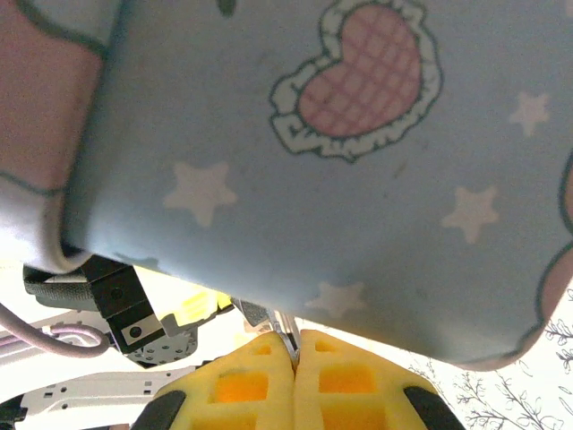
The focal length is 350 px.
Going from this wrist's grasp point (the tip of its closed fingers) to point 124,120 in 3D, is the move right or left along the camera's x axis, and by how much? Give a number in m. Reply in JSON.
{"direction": "left", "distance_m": 0.025}

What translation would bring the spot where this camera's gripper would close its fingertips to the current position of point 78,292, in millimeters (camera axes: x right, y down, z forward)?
(-144, 17, 142)

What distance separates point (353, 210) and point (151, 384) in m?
0.450

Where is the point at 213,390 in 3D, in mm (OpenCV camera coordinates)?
(-14, 33, 65)

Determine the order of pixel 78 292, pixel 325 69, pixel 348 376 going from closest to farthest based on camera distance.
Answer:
pixel 325 69, pixel 348 376, pixel 78 292

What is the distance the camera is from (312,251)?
0.199ft

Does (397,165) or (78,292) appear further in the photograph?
(78,292)

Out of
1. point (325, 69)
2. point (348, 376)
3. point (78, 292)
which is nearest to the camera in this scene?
point (325, 69)

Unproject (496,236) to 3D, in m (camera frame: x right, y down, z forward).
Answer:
(0.035, 0.004, 0.059)

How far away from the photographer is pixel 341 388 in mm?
74

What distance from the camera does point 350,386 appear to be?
0.242 ft

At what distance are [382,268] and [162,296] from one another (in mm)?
97

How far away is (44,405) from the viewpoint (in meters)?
0.368

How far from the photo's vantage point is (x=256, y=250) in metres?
0.059

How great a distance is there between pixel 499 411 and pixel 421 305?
0.090 metres

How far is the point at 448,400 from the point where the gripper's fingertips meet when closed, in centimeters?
9.8

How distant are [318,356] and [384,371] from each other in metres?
0.014

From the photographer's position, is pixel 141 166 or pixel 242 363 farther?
pixel 242 363

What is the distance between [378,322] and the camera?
0.065 metres

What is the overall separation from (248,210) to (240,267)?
0.010m

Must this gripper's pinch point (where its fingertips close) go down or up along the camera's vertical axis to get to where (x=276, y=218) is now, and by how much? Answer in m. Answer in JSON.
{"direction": "up", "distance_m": 0.035}

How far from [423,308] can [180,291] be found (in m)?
0.094

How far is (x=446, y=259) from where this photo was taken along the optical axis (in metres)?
0.061

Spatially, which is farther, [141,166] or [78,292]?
[78,292]

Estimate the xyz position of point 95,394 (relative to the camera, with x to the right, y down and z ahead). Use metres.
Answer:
(-0.219, 0.203, 0.391)

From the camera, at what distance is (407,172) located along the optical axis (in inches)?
2.26

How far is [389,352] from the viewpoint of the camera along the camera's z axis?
0.670 feet
